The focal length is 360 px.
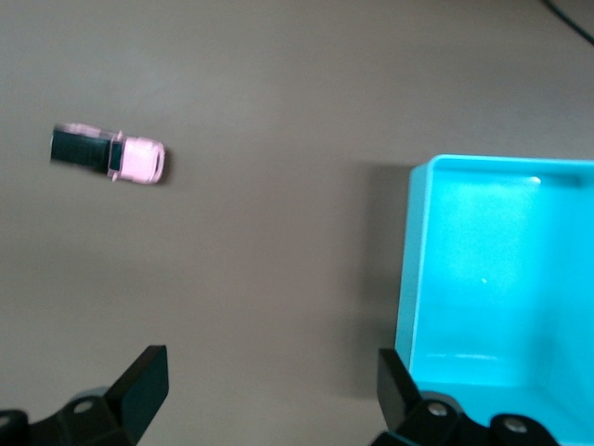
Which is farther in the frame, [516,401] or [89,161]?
[516,401]

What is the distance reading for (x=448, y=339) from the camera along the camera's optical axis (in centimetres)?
49.5

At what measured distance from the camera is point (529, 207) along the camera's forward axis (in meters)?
0.468

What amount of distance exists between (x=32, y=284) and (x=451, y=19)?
657 mm

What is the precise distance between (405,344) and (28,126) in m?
0.558

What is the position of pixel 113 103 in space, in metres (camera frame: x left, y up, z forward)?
(0.242, 0.157, 0.464)

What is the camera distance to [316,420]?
1.698 feet

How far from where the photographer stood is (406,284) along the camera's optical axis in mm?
447

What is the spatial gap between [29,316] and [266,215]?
369mm

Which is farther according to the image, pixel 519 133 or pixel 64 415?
pixel 519 133

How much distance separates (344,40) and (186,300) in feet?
1.314

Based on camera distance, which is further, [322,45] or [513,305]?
[513,305]

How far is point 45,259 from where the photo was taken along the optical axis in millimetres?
492

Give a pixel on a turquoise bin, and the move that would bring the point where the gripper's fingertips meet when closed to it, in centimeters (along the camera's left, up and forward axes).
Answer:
(501,269), offset (-28.3, -0.1, 31.6)

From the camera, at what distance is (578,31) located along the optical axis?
0.440 meters

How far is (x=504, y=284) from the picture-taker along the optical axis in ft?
1.583

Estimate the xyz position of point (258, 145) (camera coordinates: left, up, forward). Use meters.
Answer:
(0.053, 0.102, 0.466)

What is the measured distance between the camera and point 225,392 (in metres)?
0.514

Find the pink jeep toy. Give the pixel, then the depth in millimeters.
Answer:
(109, 156), 433 millimeters
